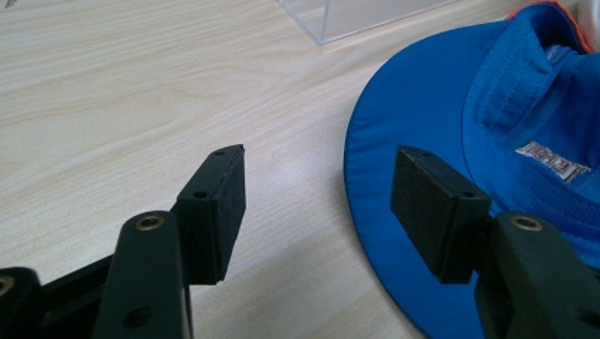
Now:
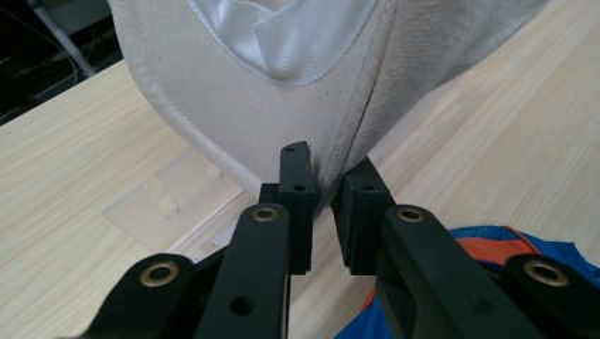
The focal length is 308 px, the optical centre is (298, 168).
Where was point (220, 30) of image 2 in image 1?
out of view
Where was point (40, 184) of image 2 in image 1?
out of view
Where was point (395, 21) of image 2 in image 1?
out of view
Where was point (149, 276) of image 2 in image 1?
on the gripper
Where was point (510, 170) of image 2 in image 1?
out of view
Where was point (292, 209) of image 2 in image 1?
on the gripper
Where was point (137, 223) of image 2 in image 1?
out of view
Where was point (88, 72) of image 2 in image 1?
out of view
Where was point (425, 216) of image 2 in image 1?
on the gripper
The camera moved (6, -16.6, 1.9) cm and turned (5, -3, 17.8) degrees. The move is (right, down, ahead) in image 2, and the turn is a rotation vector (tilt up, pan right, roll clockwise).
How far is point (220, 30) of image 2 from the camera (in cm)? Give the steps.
Same point in image 1: out of view, so can't triangulate
Depth by eye ≈ 17.0 cm
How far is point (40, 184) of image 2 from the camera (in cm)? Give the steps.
Same point in image 1: out of view, so can't triangulate
Depth by eye ≈ 28.9 cm
